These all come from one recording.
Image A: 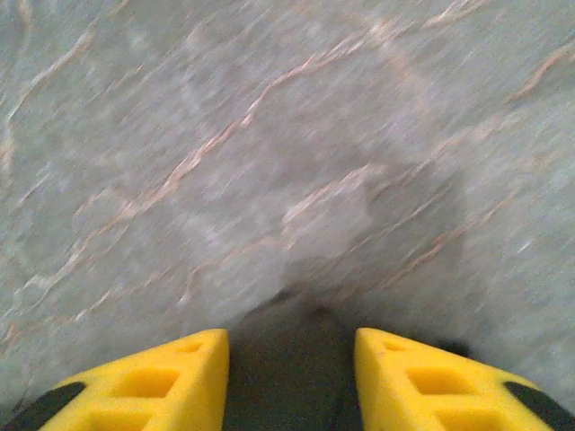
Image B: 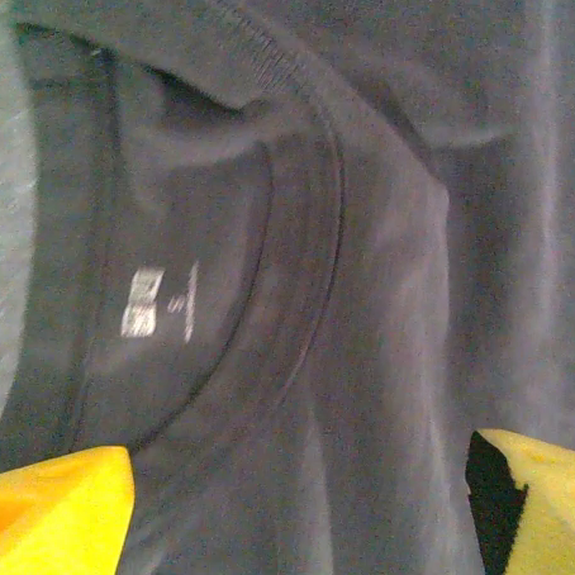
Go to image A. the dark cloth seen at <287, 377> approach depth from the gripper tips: 0.014 m.
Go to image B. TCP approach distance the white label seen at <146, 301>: 0.077 m.
